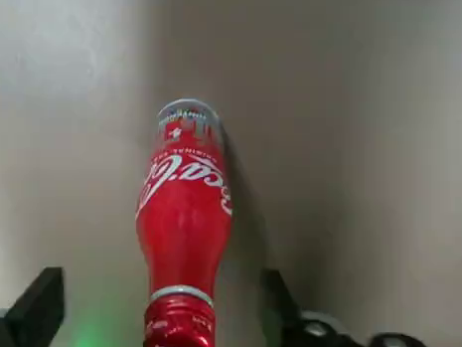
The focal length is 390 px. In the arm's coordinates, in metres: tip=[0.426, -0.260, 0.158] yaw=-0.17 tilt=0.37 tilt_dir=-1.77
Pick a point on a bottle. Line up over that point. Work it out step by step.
Bottle: at (183, 220)
Going straight down, the gripper lands at: (167, 238)
Offset right in the image: about 0.007 m
Offset up in the image: about 0.003 m
Image right, in the arm's axes = (cos(yaw), sin(yaw)) = (cos(-0.17), sin(-0.17)) = (0.986, -0.169)
Image up, in the arm's axes = (-sin(yaw), cos(yaw)) = (0.169, 0.986)
Move = offset right * image right + offset up * image up = 0.007 * (0.986, -0.169) + 0.003 * (0.169, 0.986) = (0.007, 0.002) m
Goal = tip + move = (0.426, -0.260) + (0.007, 0.002) = (0.433, -0.258) m
Distance to move = sqrt(0.007^2 + 0.002^2) = 0.007 m
Already lined up (within 0.02 m)? 0.007 < 0.02, so yes
